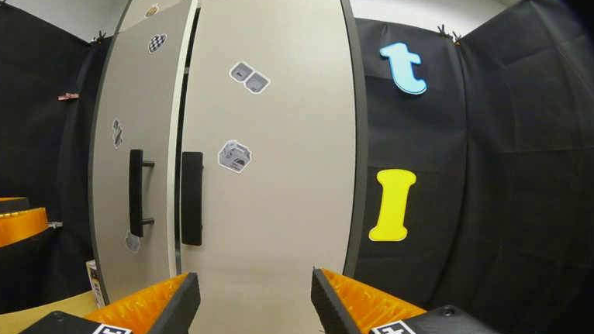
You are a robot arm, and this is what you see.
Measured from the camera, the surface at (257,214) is 0.32 m away.
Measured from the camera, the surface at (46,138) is 0.66 m away.
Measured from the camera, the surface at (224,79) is 0.32 m away.
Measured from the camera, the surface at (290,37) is 0.32 m away.
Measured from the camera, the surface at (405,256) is 0.88 m away.
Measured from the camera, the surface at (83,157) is 0.82 m away.
